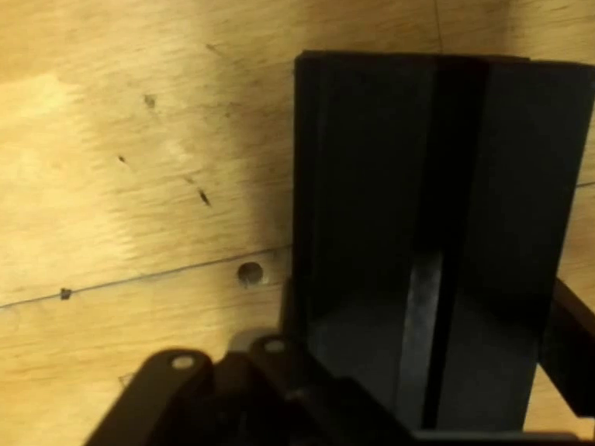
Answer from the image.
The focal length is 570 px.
the surface at (x=512, y=167) observed depth: 5.2 in
depth at the surface at (x=78, y=434): 9.3 in
the surface at (x=349, y=12) vs the surface at (x=386, y=172) nearer: the surface at (x=386, y=172)
camera range to the surface at (x=330, y=188): 5.4 in
straight-line distance the surface at (x=500, y=418) to the surface at (x=349, y=12): 5.1 in
viewer distance to the surface at (x=500, y=418): 6.3 in
the surface at (x=324, y=141) camera distance: 5.3 in
Euclidean distance the surface at (x=330, y=188) to the surface at (x=78, y=434): 6.7 in
